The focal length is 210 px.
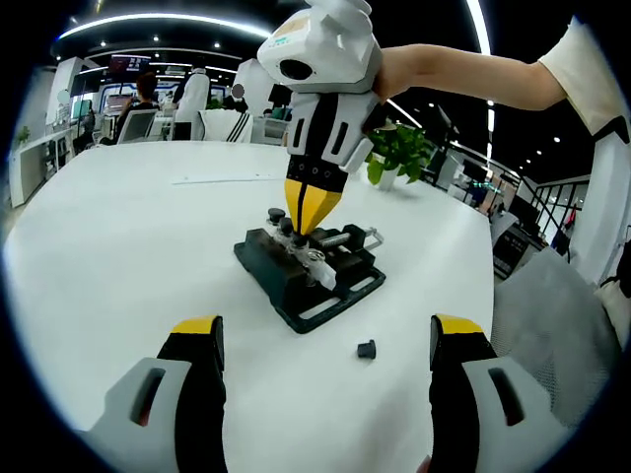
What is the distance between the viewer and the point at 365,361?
154mm

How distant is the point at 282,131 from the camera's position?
2.76 metres

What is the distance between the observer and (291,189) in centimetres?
18.8

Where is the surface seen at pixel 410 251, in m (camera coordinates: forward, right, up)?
(0.379, 0.171, -0.045)

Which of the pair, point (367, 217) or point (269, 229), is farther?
point (367, 217)

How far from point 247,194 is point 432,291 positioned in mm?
385

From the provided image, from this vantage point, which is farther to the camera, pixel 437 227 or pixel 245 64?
pixel 245 64

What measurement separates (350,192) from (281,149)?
629 millimetres

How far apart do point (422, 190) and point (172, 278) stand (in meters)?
1.30

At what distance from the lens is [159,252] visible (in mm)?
189

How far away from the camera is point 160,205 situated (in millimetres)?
274

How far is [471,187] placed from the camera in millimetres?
4147

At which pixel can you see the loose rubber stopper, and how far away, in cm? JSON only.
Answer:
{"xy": [367, 347], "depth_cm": 15.7}

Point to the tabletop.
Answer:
(119,247)

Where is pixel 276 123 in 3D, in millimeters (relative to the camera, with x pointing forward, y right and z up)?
(2628, -646, 1478)

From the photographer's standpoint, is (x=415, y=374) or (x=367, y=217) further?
(x=367, y=217)

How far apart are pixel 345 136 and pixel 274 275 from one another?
0.13 m

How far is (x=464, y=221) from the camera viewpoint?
0.84 m

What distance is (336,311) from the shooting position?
0.20 meters
